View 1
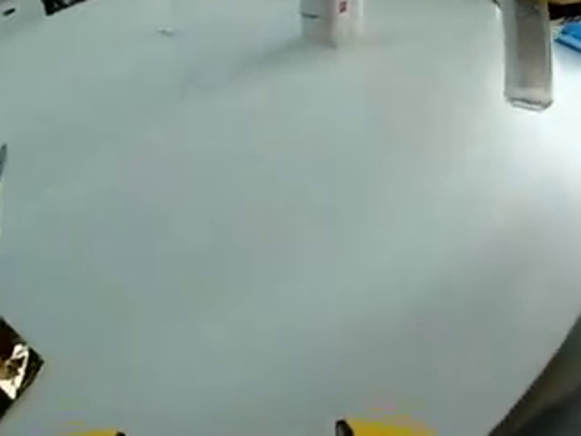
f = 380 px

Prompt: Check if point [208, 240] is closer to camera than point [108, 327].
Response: No

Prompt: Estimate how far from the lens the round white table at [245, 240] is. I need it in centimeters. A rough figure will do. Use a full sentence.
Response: In camera coordinates, the round white table at [245, 240] has a depth of 22cm.

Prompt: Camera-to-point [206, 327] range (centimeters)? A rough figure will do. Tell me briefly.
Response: The distance between the lens and point [206, 327] is 18cm.

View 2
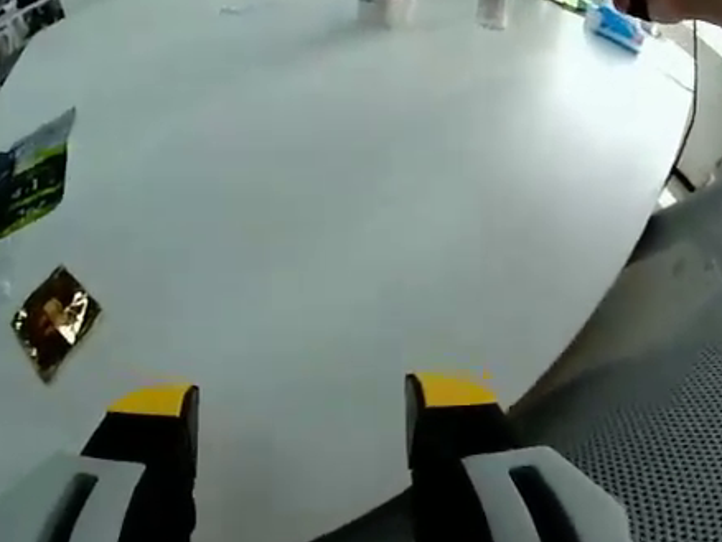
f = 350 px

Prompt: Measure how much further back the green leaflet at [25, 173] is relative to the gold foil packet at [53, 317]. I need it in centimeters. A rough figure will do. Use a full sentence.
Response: Along the optical axis, the green leaflet at [25, 173] is offset behind the gold foil packet at [53, 317] by 5cm.

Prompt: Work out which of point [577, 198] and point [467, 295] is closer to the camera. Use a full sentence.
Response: Between point [577, 198] and point [467, 295], the one closer to the camera is point [467, 295].

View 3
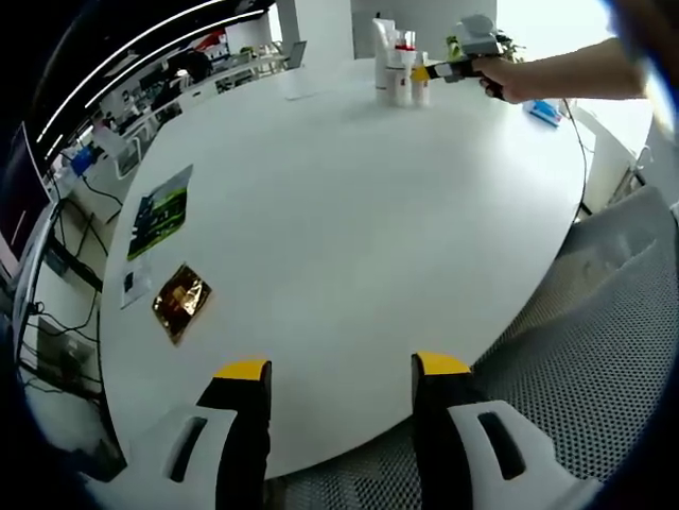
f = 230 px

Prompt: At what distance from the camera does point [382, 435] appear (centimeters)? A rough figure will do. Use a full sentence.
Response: Relative to the camera, point [382, 435] sits at a depth of 10cm.

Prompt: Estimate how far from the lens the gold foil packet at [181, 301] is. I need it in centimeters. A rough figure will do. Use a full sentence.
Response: In this image, the depth of the gold foil packet at [181, 301] is roughly 16cm.

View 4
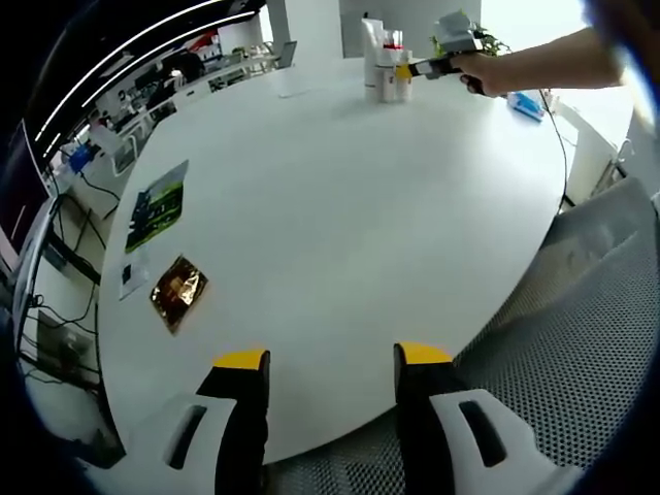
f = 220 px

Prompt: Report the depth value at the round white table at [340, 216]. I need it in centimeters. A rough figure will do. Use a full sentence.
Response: The range from the camera to the round white table at [340, 216] is 20cm.

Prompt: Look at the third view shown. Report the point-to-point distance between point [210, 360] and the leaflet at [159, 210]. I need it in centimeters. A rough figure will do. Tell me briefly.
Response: From point [210, 360] to the leaflet at [159, 210] it is 24cm.

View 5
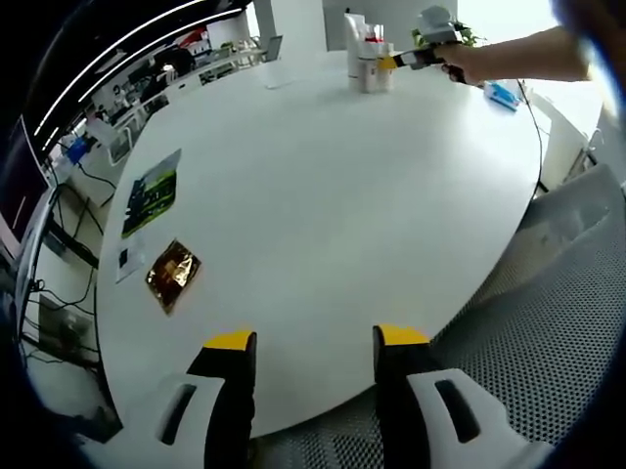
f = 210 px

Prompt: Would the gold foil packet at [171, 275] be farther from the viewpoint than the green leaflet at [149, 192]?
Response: No

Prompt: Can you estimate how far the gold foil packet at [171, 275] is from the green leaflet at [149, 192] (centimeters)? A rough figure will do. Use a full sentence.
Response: Taking depth into account, the green leaflet at [149, 192] and the gold foil packet at [171, 275] are 18cm apart.

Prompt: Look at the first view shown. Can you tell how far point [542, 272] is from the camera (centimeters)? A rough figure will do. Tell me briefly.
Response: The distance from the camera to point [542, 272] is 21cm.

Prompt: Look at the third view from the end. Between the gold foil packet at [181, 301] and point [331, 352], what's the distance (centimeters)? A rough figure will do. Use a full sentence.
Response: The gold foil packet at [181, 301] and point [331, 352] sit about 14cm from each other.

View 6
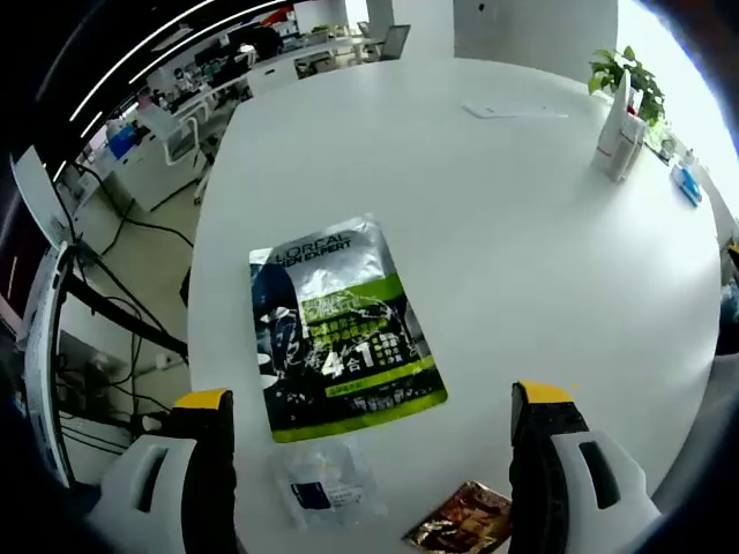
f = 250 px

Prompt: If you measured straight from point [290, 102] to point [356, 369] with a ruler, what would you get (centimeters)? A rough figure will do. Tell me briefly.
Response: The distance from point [290, 102] to point [356, 369] is 58cm.

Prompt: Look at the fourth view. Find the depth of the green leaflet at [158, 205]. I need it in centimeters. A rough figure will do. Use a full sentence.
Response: The green leaflet at [158, 205] lies at roughly 24cm from the camera.

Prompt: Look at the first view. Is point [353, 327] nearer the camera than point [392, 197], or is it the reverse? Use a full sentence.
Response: Checking point [353, 327] against point [392, 197], the one with less depth is point [353, 327].

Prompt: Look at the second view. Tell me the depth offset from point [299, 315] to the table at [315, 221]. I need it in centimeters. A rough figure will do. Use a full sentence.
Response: The front-to-back separation from point [299, 315] back to the table at [315, 221] is 3cm.

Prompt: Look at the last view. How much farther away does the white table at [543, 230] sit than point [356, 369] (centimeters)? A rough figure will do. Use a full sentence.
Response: Relative to point [356, 369], the white table at [543, 230] is further back by 4cm.

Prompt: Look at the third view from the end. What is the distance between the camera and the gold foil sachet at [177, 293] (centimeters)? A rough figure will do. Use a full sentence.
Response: The gold foil sachet at [177, 293] has a depth from the camera of 16cm.

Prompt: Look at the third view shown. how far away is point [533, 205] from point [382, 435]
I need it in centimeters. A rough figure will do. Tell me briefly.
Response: The estimated distance from point [533, 205] to point [382, 435] is 29cm.

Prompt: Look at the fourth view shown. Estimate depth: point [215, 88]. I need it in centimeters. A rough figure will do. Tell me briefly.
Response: In camera coordinates, point [215, 88] has a depth of 269cm.

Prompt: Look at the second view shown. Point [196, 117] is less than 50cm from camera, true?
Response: Yes

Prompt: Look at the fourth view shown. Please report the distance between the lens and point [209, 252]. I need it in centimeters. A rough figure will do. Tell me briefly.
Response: Point [209, 252] is at a depth of 19cm.

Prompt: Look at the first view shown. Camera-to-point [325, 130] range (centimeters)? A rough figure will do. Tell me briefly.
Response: The z-distance from the camera to point [325, 130] is 30cm.

